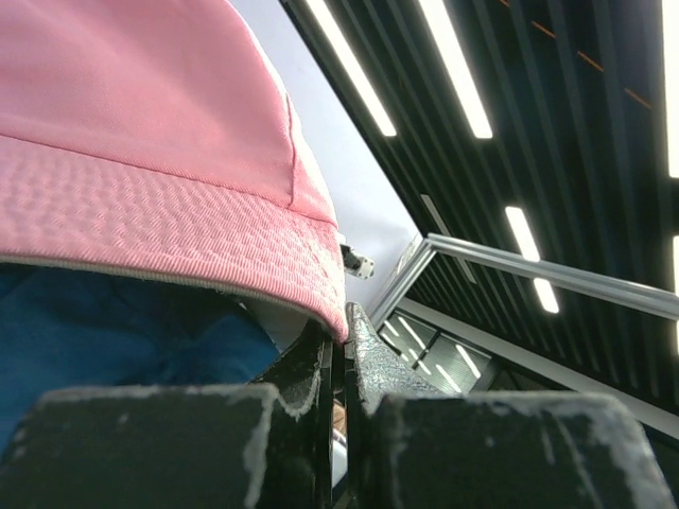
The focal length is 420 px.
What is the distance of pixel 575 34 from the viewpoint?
1.65m

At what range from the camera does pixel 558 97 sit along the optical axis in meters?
1.93

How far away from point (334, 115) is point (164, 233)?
0.78 meters

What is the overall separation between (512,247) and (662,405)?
6.457 feet

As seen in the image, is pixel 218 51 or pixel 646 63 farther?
pixel 646 63

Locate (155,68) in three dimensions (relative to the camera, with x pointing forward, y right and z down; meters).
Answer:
(0.132, -0.061, -0.060)

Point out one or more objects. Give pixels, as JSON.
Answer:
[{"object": "blue hat", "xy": [118, 330]}]

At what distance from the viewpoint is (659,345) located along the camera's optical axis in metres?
2.91

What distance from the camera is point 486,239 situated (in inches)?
129.12

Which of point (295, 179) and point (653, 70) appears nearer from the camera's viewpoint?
point (295, 179)

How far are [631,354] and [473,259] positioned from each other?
3.08 meters

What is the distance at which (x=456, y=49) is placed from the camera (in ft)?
6.45

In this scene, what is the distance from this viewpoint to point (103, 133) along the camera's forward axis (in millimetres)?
112

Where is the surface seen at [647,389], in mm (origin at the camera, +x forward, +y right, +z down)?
(3431, 2531, 1142)

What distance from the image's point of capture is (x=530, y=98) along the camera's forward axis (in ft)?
6.59

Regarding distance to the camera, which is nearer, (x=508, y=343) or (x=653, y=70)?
(x=653, y=70)

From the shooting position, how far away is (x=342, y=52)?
2.56m

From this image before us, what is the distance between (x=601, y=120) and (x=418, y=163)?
1.33m
